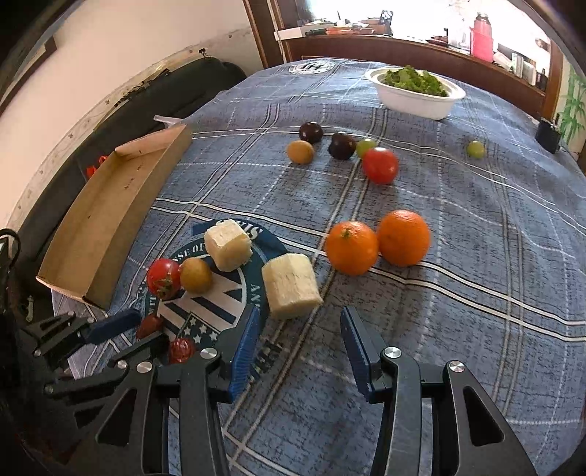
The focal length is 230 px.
Would choosing the red tomato located at <379, 162> be an error if the request was for whichever of the red tomato located at <379, 162> and the pale chunk located at <288, 276> is further left in the image?
Answer:
yes
If a flashlight at the pale chunk located at <288, 276> were aimed straight at the red tomato located at <379, 162>, which way across the photo would its beam point, left or right?
Answer:
right
Using a camera frame where z increases straight out from the lens, is the z value of the pale chunk located at <288, 276> smaller than that of the dark purple round fruit located at <310, 133>?
Answer:
yes
